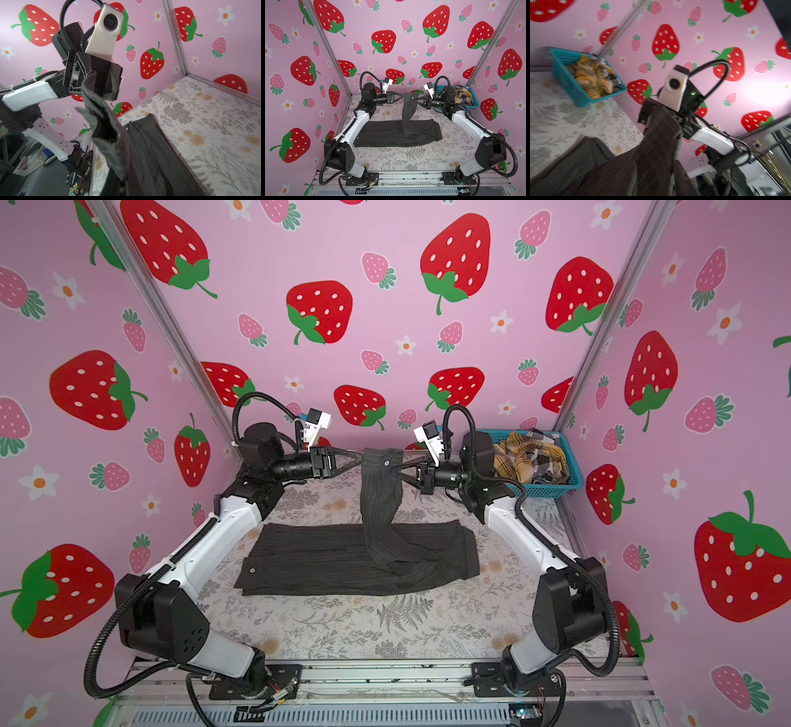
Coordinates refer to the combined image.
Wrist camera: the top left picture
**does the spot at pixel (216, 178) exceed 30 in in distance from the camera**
Nope

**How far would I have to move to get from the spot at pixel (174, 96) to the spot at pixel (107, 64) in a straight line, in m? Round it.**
Around 0.55 m.

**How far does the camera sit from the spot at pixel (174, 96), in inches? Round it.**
About 26 in from the camera.

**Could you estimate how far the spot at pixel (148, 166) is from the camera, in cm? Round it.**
Roughly 43 cm.

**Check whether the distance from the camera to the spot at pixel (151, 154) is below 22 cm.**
Nope

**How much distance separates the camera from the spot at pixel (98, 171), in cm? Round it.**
It's roughly 52 cm from the lens.

